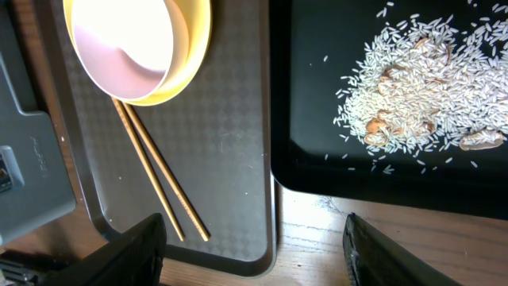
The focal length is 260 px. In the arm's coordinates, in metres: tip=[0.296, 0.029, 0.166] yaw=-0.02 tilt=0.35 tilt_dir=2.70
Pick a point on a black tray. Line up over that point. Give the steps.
Black tray: at (321, 28)
Spot straight below the gripper: (308, 128)
Offset right in the picture ≈ 0.007 m
Offset up in the picture ≈ 0.092 m
Picture right, in the arm's axes = (cos(yaw), sin(yaw)) = (cos(-0.02), sin(-0.02)) = (1.000, -0.020)
Picture up, in the arm's axes = (-sin(yaw), cos(yaw)) = (0.020, 1.000)
Move = offset right * picture right + offset up * picture up = 0.007 * (1.000, -0.020) + 0.092 * (0.020, 1.000) = (0.009, 0.092) m
New position = tip + move = (0.296, 0.029) + (0.009, 0.092) = (0.305, 0.121) m
Distance to move = sqrt(0.009^2 + 0.092^2) = 0.092 m
Already lined up (within 0.02 m)? 0.092 >= 0.02, so no
